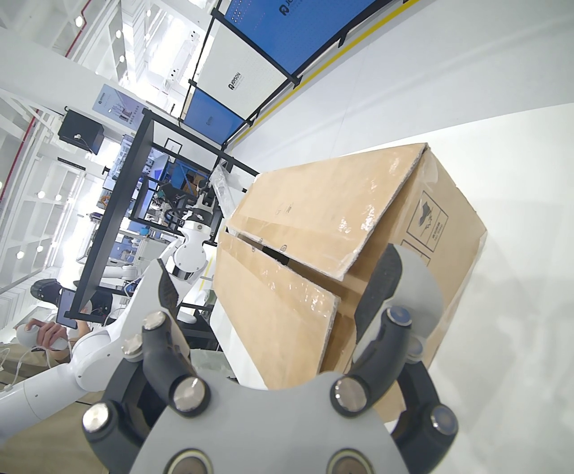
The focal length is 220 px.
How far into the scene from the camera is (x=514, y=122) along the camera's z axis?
0.783 ft

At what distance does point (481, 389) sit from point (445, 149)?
297 millimetres

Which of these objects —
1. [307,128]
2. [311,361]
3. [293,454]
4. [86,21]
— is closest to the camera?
[293,454]

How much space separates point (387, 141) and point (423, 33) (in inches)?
31.85

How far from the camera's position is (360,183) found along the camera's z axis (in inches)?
7.01

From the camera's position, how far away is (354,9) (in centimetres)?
176.6

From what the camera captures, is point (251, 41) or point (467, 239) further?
point (251, 41)

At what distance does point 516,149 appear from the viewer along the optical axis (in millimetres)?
232

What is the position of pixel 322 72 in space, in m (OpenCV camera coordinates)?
(0.407, -1.810, 2.277)

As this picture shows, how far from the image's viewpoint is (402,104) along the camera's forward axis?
4.094 feet

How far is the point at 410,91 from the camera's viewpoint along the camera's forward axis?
122.9cm

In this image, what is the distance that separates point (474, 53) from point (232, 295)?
157.8 cm

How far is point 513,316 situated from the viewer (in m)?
0.200

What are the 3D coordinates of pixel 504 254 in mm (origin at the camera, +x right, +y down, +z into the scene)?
(234, 17, 220)

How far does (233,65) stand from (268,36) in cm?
66.8

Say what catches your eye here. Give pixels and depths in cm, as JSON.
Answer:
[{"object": "box", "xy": [323, 212], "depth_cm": 19.6}]

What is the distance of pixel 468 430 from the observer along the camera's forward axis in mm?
198

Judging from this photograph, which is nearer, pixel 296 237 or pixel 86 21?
pixel 296 237
